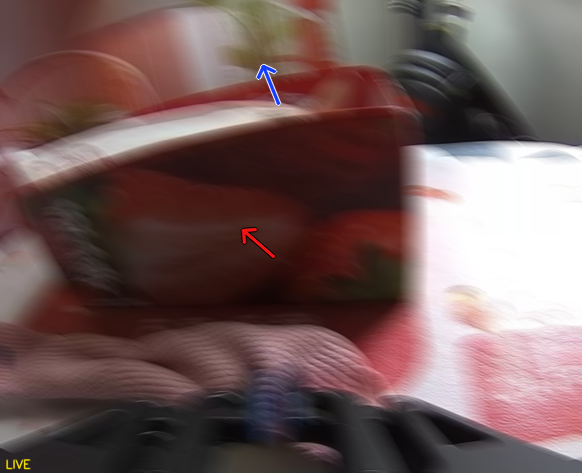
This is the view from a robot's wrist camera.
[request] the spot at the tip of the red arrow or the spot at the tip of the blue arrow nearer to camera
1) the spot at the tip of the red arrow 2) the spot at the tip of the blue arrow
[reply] 1
